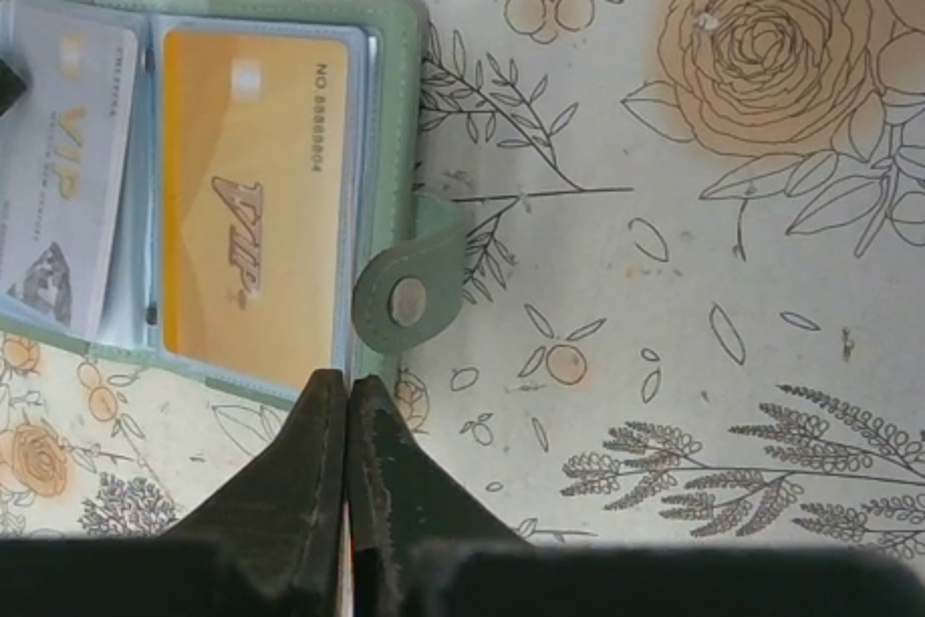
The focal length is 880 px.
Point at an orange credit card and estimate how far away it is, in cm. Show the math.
Position in the image: (254, 85)
Endpoints: (242, 373), (259, 33)
Apparent span = √((259 - 242)² + (373 - 33)²) = 340 px
Actual span ≈ 8.6 cm
Depth = focal length × actual span / apparent span = 880 × 8.6 / 340 = 22.3 cm
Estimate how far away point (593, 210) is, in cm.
18.6
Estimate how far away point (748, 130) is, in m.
0.168
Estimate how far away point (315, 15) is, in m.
0.207
